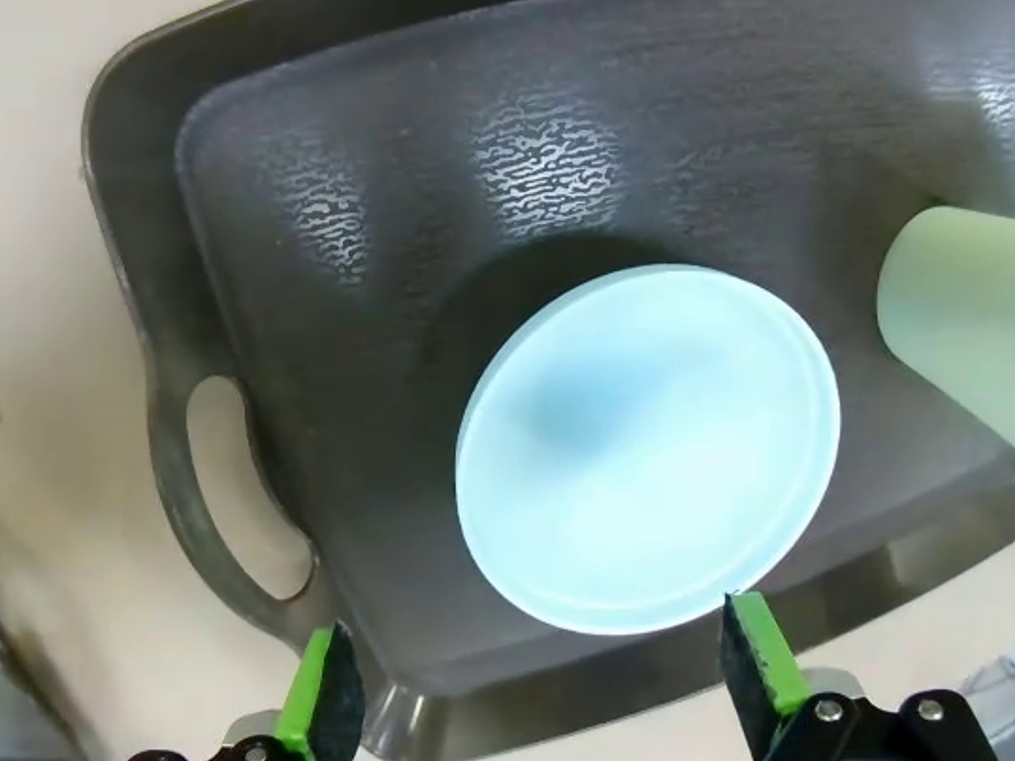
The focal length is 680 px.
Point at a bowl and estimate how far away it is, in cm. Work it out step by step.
Pixel: (648, 447)
Endpoints: (472, 554), (821, 341)
Size in the image = √((821 − 472)² + (554 − 341)²) = 409 px
Actual size ≈ 11.2 cm
Depth = focal length × actual size / size in the image = 680 × 11.2 / 409 = 18.6 cm
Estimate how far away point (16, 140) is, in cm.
17.2
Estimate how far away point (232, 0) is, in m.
0.147
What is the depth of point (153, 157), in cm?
17.4
